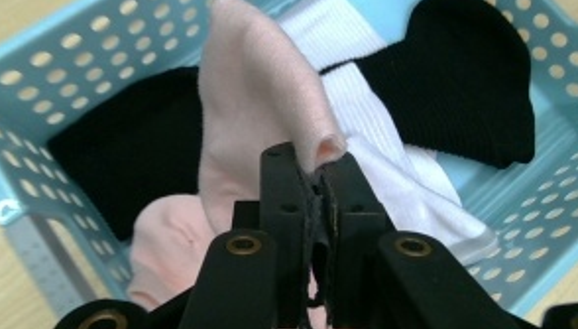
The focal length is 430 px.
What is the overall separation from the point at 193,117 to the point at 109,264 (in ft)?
0.309

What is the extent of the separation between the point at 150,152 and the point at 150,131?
13mm

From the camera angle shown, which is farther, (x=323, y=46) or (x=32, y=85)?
(x=323, y=46)

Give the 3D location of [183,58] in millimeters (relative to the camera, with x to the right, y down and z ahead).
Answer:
(-65, -65, 258)

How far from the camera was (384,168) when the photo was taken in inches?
8.70

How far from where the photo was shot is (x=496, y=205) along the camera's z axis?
0.264 meters

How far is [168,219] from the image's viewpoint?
0.711 ft

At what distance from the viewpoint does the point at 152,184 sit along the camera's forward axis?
233mm

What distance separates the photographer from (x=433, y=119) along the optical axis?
24.4cm

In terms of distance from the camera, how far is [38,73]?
0.187 metres

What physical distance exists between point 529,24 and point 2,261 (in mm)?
334

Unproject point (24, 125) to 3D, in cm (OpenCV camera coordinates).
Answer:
(-13.3, -2.0, 20.6)

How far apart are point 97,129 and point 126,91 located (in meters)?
0.027

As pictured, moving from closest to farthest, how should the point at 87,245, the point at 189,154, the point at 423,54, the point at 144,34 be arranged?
1. the point at 87,245
2. the point at 144,34
3. the point at 189,154
4. the point at 423,54

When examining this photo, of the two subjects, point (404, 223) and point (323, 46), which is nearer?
point (404, 223)

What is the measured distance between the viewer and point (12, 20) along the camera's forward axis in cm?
25.6

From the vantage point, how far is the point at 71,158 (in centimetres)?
22.9
